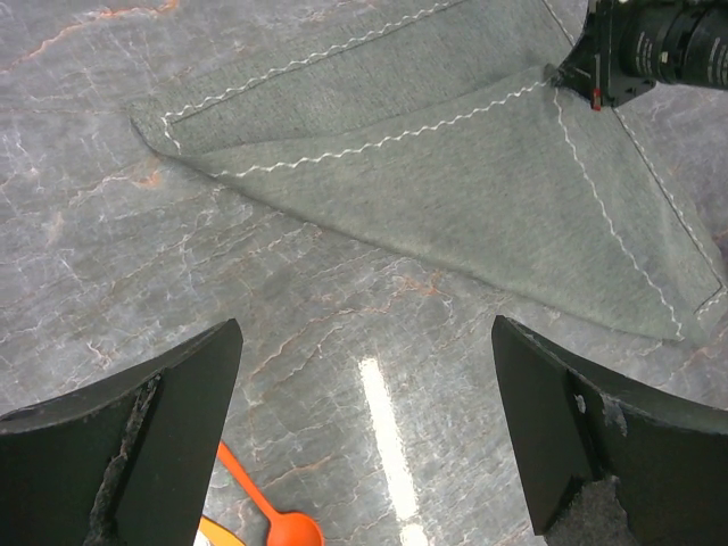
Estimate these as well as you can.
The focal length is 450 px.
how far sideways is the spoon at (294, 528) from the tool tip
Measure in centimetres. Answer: Left 5.7 centimetres.
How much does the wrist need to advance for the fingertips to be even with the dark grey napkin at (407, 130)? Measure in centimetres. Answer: ~30.8 centimetres.
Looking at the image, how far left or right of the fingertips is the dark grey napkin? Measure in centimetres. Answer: Right 3.9 centimetres.
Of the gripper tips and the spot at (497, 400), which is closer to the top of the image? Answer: The gripper tips.
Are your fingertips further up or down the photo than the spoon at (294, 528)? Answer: Up.
